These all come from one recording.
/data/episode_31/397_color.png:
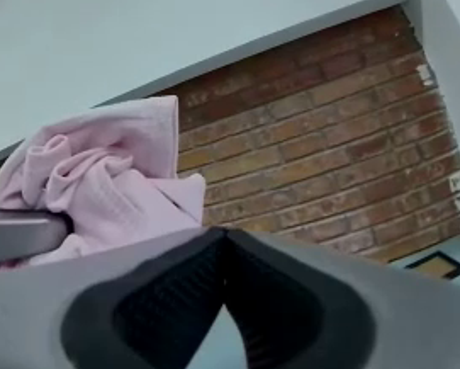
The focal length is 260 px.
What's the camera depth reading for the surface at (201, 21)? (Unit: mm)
~562 millimeters
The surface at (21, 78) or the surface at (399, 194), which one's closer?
the surface at (399, 194)
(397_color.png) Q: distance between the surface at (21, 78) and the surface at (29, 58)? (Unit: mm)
~88 millimeters
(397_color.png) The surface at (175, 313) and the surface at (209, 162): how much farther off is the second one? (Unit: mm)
~678 millimeters
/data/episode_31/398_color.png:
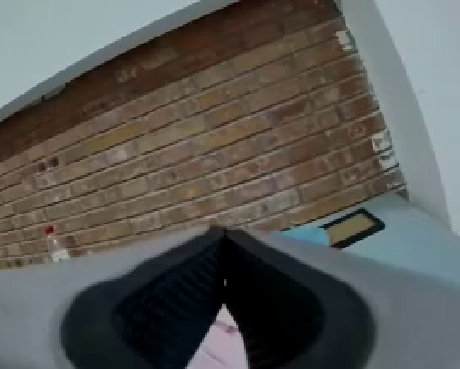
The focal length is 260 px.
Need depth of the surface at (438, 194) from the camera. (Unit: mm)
~538 millimeters
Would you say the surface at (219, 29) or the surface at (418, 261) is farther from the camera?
the surface at (219, 29)
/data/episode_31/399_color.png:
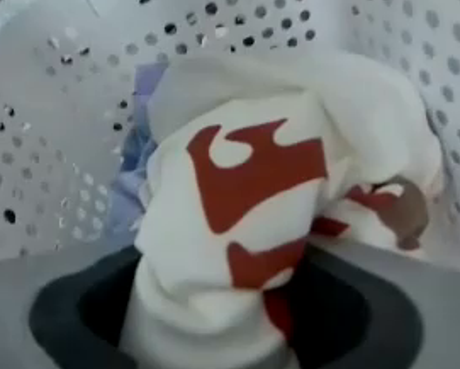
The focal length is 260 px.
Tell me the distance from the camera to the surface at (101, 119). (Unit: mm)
~179 millimeters
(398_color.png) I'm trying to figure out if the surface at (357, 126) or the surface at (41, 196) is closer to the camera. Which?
the surface at (357, 126)
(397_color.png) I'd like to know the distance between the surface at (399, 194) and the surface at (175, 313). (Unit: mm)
~737 millimeters
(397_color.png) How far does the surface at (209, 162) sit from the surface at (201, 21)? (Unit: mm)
~403 millimeters
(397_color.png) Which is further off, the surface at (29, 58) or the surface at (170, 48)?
the surface at (29, 58)
